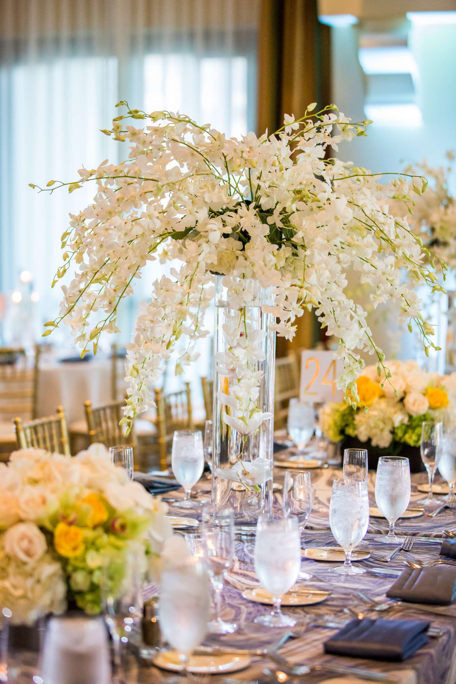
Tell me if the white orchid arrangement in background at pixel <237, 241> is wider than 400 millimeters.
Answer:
Yes.
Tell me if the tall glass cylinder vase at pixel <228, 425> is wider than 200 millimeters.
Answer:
No.
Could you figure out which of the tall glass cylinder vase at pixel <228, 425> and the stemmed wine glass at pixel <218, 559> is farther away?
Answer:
The tall glass cylinder vase is more distant.
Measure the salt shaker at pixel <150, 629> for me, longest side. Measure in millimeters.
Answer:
That's around 104 millimeters.
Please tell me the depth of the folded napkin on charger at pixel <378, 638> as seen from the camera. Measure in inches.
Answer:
Looks like 82.6 inches.
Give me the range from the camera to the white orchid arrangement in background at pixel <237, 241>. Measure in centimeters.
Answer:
261.2 centimeters.
